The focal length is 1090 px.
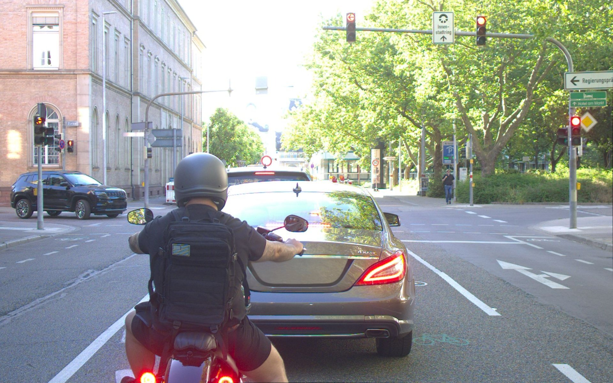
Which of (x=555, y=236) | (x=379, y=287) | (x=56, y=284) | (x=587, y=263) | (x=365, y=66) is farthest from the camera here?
(x=365, y=66)

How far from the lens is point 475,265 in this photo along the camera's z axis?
1850 cm

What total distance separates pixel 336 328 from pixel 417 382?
760 millimetres

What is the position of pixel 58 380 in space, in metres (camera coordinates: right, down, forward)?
(-1.83, 1.43, 8.16)

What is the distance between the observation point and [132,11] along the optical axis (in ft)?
188

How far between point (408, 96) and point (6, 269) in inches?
2194

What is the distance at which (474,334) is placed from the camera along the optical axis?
10400 millimetres

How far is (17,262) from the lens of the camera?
63.8 feet

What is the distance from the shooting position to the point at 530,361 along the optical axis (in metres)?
9.06

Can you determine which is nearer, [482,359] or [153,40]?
[482,359]

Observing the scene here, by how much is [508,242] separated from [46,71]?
28.9 m

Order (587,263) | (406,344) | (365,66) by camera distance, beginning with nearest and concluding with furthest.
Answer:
(406,344), (587,263), (365,66)

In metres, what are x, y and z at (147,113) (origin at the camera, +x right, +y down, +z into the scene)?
(-8.70, -4.09, 60.77)

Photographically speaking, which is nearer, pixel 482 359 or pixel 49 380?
pixel 49 380

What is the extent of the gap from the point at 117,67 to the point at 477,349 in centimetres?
4610

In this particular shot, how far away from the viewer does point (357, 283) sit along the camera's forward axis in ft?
26.1

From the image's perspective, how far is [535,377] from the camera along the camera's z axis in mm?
8335

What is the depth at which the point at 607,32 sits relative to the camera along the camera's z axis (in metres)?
49.4

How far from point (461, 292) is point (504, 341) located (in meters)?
4.16

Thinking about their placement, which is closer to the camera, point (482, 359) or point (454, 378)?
point (454, 378)

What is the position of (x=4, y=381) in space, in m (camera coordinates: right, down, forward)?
(-2.25, 1.45, 8.21)

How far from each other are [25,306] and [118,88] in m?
41.4

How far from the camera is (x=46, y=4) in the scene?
48225mm
